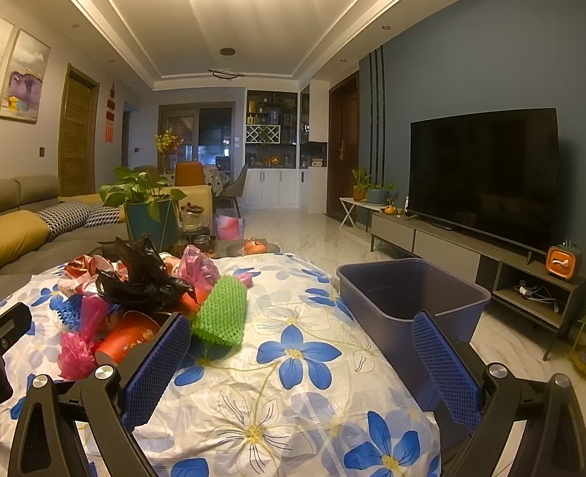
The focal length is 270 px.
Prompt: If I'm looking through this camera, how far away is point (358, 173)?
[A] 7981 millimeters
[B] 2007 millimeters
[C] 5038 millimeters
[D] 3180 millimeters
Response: D

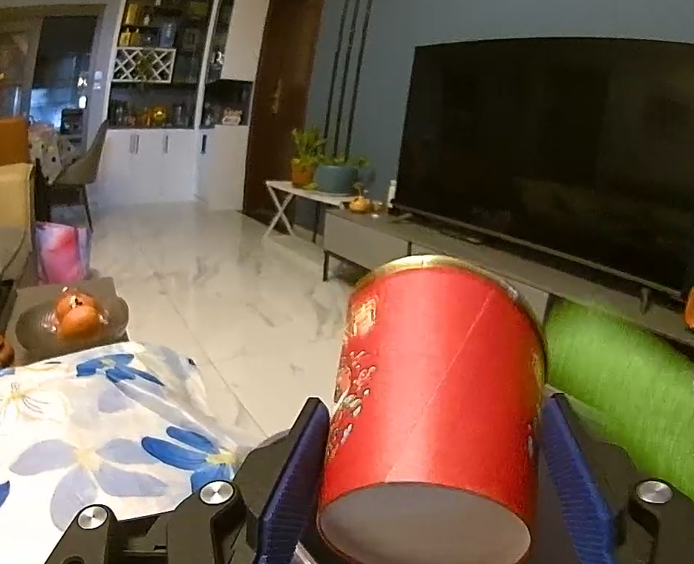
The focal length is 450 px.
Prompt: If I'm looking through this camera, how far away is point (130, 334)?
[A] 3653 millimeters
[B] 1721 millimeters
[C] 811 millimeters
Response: B

